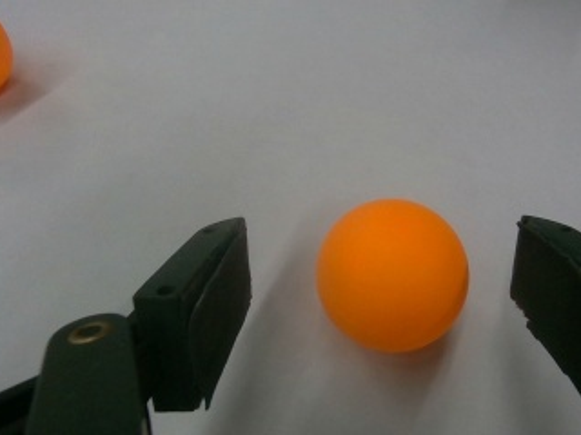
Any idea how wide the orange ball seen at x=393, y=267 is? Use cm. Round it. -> About 4cm.
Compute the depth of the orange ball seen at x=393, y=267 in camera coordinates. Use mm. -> The camera is 92mm from the orange ball seen at x=393, y=267.
